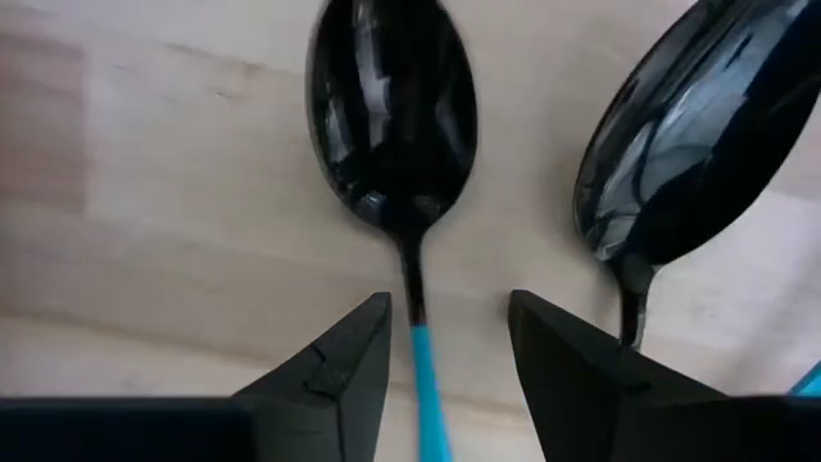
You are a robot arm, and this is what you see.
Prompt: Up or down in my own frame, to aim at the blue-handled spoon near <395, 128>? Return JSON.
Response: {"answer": "up"}

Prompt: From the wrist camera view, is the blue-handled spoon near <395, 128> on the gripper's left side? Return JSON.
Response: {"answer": true}

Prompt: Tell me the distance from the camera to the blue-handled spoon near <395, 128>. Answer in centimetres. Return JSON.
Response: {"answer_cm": 8.6}

